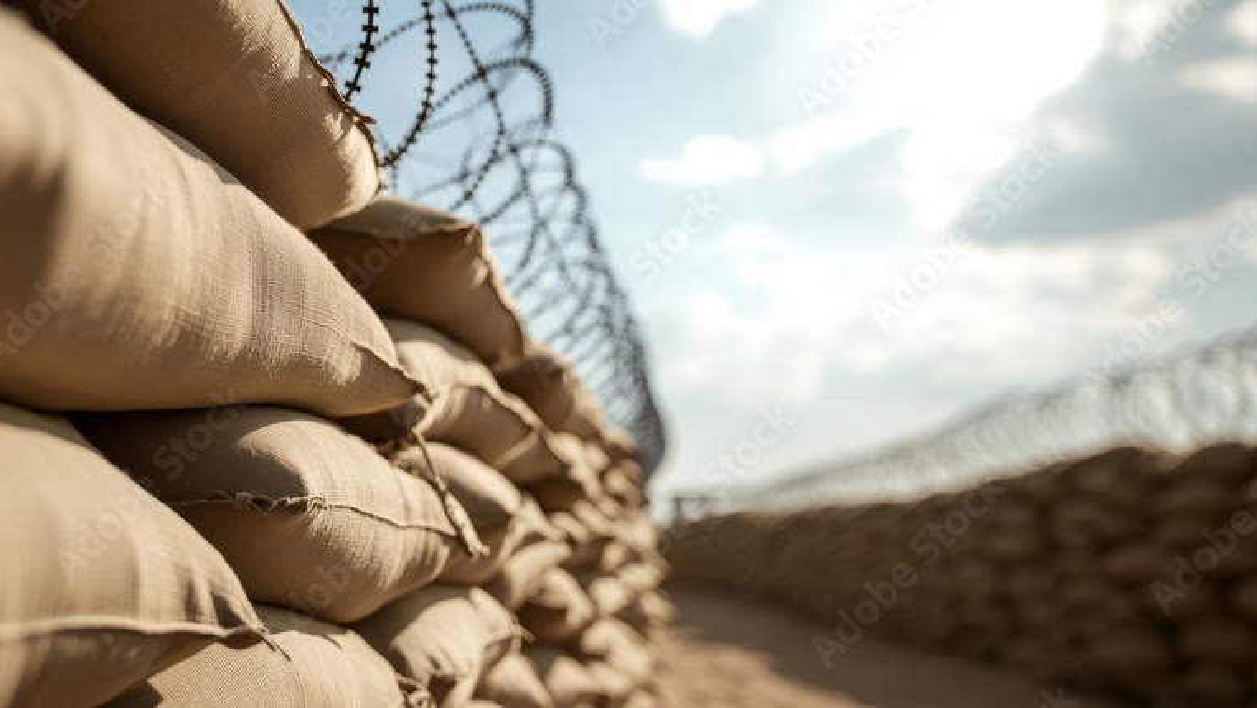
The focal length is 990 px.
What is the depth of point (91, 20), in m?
0.849
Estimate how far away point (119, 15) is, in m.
0.856
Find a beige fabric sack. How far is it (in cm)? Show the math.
Position in the image: (287, 502)
Opposite edges: (76, 416), (442, 571)
Apparent span = sqrt((442 - 76)^2 + (571 - 416)^2) = 397 px
Real span ≈ 40.0 cm
Depth = focal length * real span / apparent span = 990 * 40.0 / 397 = 99.7 cm
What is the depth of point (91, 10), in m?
0.845
